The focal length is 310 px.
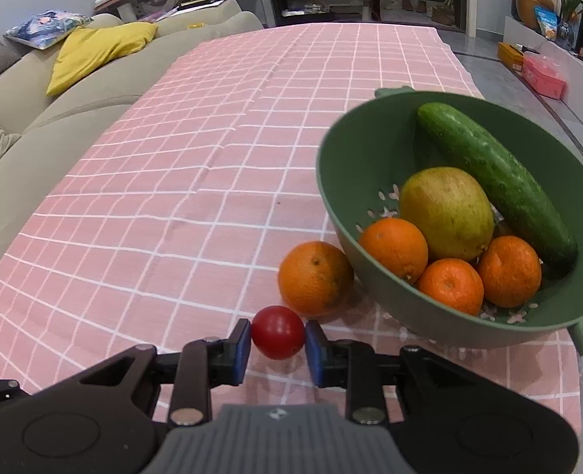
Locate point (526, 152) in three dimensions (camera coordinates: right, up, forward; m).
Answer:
(0.185, 0.069, 0.186)

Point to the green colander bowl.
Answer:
(341, 207)

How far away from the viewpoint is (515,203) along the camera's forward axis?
0.524 feet

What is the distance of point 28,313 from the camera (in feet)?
0.759

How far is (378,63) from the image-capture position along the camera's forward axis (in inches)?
18.15

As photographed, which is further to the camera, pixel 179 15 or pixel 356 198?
pixel 179 15

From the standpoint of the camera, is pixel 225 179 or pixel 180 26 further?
pixel 180 26

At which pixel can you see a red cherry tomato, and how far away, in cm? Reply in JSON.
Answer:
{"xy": [278, 332], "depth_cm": 14.0}

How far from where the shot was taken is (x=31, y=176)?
439 mm

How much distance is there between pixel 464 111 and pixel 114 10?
201.8 centimetres

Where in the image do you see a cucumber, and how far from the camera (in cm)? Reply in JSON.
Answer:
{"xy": [494, 182], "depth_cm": 17.0}

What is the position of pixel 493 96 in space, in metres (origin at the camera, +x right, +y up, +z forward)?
(1.002, 0.706, 1.181)

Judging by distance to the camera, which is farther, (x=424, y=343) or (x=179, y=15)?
(x=179, y=15)

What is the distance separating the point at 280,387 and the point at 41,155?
677mm

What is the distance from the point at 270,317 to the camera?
145mm

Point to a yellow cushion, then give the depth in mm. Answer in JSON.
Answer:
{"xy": [97, 54], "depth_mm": 869}

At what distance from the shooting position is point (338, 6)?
1891 mm

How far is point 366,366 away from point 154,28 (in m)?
1.569

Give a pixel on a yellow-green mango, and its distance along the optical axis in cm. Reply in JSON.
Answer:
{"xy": [447, 213], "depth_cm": 16.4}

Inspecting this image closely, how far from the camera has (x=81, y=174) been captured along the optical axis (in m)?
0.383

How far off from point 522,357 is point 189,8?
170.4 centimetres

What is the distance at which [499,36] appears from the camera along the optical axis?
181.1 cm
